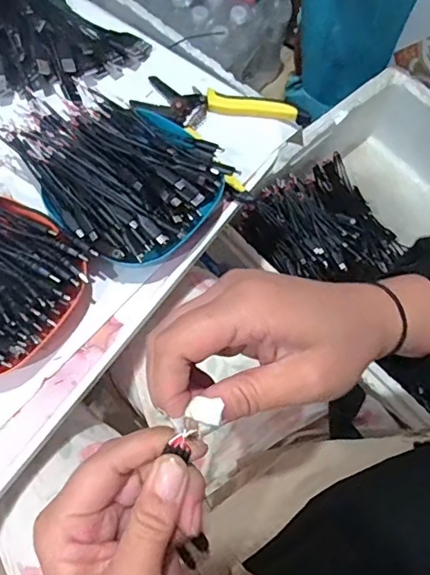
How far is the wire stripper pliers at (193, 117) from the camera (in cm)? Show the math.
Edges: (135, 100), (246, 192)
Actual size parallel to the image plane ~ 13.9 cm
Size in pixels = sqrt((246 - 135)**2 + (192 - 100)**2) = 144 px
Focal length ~ 500 px
Depth = focal length * actual size / size in pixels = 500 * 13.9 / 144 = 48.3 cm
